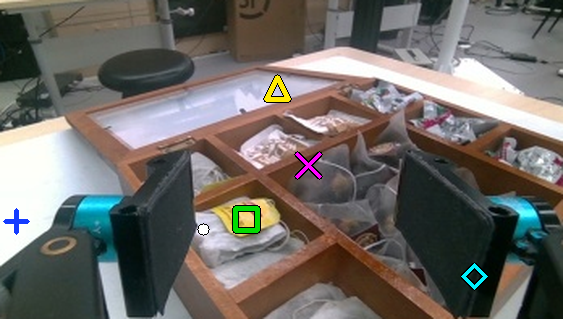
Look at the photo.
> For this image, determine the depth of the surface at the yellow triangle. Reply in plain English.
About 16.8 inches from the camera.
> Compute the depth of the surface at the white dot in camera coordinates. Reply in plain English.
About 6.8 inches from the camera.
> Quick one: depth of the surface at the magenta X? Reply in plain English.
Roughly 9.0 inches.
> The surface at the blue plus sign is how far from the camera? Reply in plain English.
9.7 inches or so.
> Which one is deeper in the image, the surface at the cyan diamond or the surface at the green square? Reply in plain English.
The surface at the green square is the farther one.
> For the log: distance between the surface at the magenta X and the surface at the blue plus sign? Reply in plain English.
Close to 8.5 inches.
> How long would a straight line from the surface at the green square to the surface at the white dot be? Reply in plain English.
approx 0.9 inches
